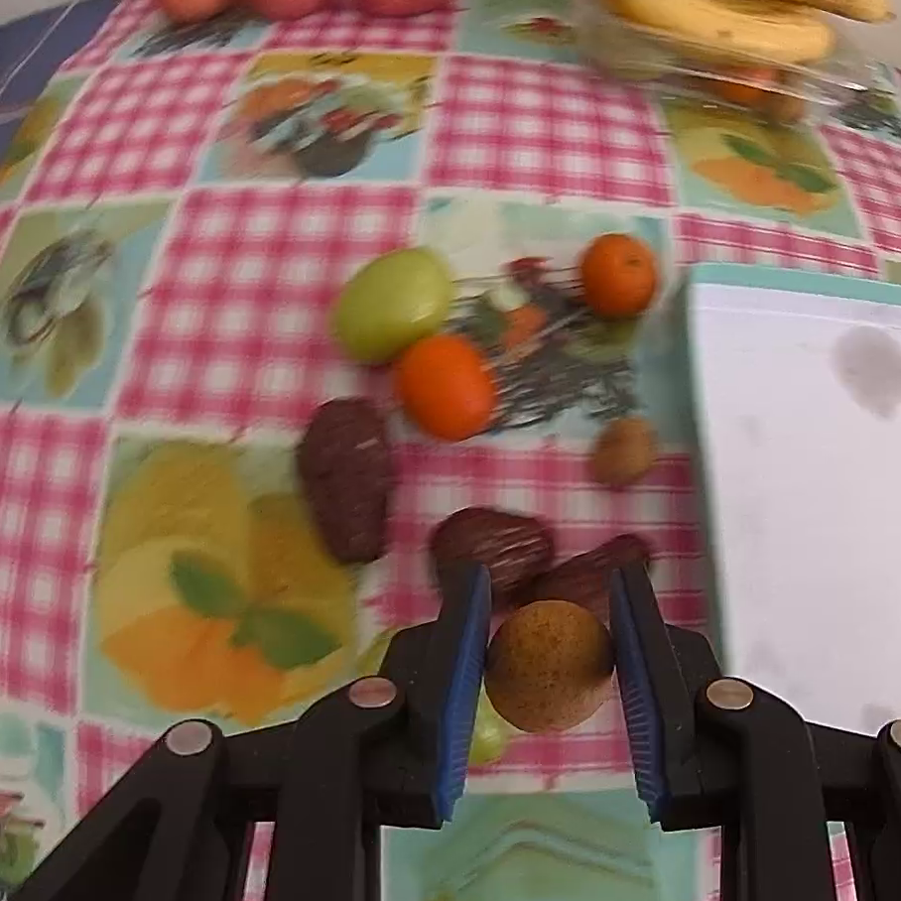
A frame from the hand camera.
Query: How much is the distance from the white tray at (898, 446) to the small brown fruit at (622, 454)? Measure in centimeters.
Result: roughly 14.9 cm
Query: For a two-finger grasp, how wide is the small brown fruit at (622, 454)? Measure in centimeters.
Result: roughly 2.4 cm
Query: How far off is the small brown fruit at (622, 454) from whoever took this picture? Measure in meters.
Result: roughly 0.221 m
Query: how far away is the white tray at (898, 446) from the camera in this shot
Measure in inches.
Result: roughly 10.3 in
